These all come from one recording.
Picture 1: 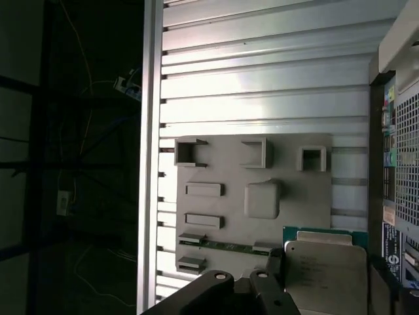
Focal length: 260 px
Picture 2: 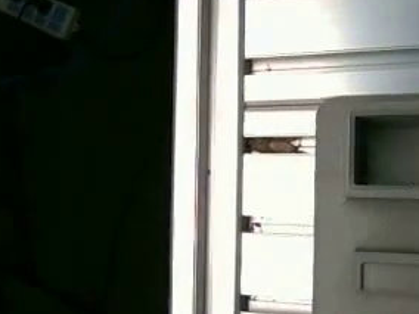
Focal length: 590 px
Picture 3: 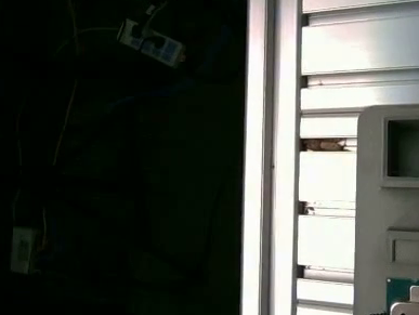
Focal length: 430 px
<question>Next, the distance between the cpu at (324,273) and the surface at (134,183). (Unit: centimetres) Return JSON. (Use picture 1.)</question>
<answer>{"value_cm": 135.1}</answer>
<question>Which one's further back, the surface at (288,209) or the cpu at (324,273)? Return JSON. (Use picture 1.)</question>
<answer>{"value": "surface at (288,209)"}</answer>
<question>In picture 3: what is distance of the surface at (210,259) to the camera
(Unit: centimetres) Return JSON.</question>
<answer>{"value_cm": 116.6}</answer>
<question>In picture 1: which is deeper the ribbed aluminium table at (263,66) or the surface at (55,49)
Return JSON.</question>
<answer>{"value": "surface at (55,49)"}</answer>
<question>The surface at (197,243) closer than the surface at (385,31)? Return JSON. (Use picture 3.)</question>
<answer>{"value": false}</answer>
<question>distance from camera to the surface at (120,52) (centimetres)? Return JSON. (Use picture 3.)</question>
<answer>{"value_cm": 134.3}</answer>
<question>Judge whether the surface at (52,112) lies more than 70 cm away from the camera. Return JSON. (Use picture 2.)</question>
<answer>{"value": true}</answer>
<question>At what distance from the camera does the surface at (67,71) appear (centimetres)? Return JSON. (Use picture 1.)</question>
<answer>{"value_cm": 166.0}</answer>
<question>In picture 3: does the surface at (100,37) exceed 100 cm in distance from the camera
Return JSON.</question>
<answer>{"value": true}</answer>
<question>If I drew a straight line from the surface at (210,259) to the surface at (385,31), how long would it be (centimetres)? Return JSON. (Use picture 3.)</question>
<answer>{"value_cm": 100.7}</answer>
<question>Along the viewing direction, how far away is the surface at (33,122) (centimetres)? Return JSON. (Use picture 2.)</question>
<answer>{"value_cm": 124.8}</answer>
